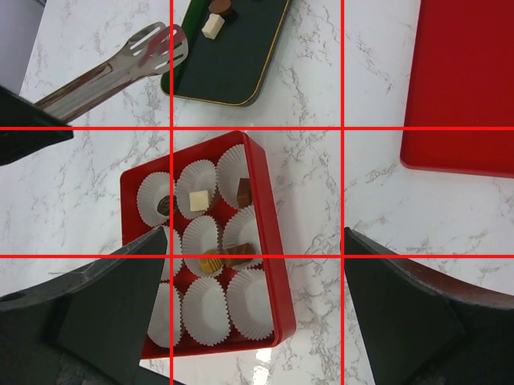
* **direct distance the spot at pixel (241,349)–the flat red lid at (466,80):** 0.38 m.
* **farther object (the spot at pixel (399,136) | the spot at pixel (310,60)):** The spot at pixel (310,60).
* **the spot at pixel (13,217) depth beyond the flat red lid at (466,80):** 0.29 m.
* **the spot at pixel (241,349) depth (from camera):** 0.32 m.
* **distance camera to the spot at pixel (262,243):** 0.34 m.
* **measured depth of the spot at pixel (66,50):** 0.68 m.
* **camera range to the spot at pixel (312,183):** 0.40 m.
